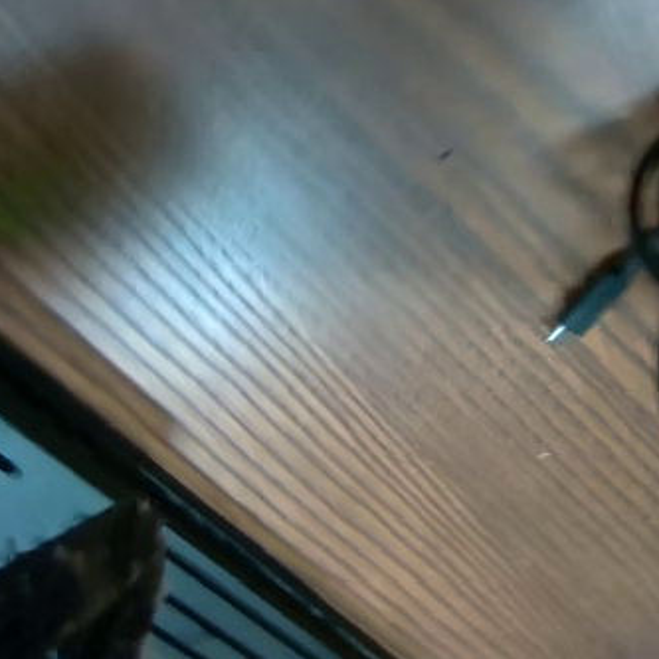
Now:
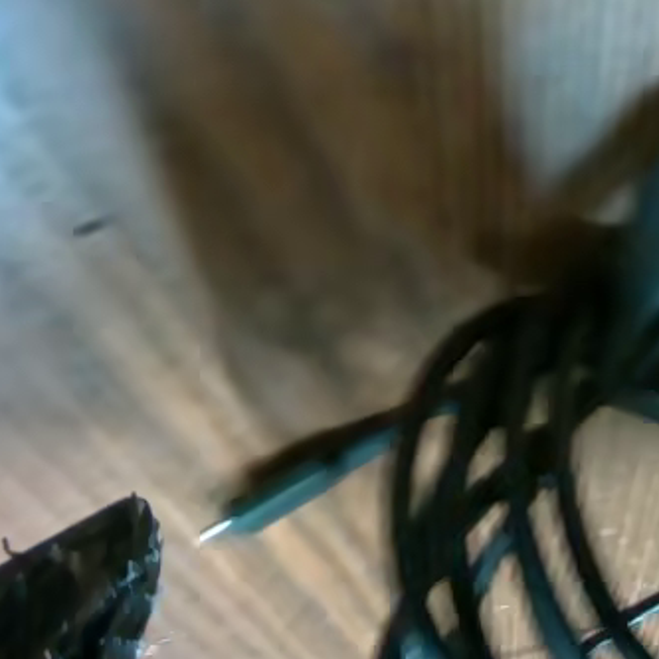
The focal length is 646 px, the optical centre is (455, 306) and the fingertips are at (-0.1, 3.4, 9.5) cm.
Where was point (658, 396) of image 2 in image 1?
out of view
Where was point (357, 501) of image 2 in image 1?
[644, 308]
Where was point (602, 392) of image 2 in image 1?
out of view
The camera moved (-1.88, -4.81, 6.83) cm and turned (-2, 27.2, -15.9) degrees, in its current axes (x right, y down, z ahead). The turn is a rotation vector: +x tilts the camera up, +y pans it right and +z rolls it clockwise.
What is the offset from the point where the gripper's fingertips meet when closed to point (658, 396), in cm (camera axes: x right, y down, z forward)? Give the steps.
In image 1: out of view, so can't triangulate
Depth by eye ~ 11.7 cm
Right of the camera = (x - centre x) * depth / focal length = (658 - 455) * 11.7 / 646 = 3.7 cm
Down from the camera = (y - centre y) * depth / focal length = (396 - 306) * 11.7 / 646 = 1.6 cm
From the fingertips = (right, down, depth) - fingertips = (3.7, 1.6, 11.7) - (-0.1, 3.4, 9.5) = (3.8, -1.8, 2.2) cm
Is that point where the fingertips would close? no
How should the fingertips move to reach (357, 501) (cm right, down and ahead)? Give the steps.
In image 1: (644, 308)
Lens distortion: small
Without the rotation = (644, 308) rotated by (2, -27.2, 15.9) degrees = (330, 294)
Disparity in y = 294 - 501 = -207 px
Pixels from centre = 294 - 306 = -12 px
Depth = (focal length * move down - pixels from centre * move ahead) / disparity = (646 * (-4.81) - (-12) * 6.83) / (-207) = (-3107.26 - (-81.96)) / (-207) = -3025.3 / (-207) = 14.6 cm
Right of the camera = (x - centre x) * depth / focal length = (357 - 455) * 14.6 / 646 = -2.2 cm
Down from the camera = (y - centre y) * depth / focal length = (501 - 306) * 14.6 / 646 = 4.4 cm
From the fingertips = (right, down, depth) - fingertips = (-2.2, 4.4, 14.6) - (-0.1, 3.4, 9.5) = (-2.1, 1.0, 5.1) cm
Is that point where the fingertips would close? no
